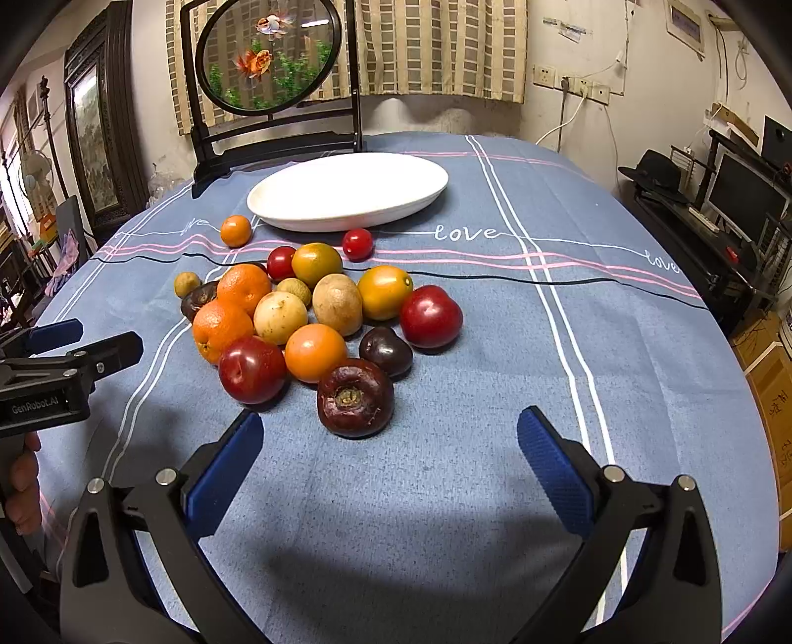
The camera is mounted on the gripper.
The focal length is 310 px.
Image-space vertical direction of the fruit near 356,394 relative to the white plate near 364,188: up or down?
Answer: down
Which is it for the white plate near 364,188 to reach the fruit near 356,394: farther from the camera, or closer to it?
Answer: closer
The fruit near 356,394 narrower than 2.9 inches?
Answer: yes
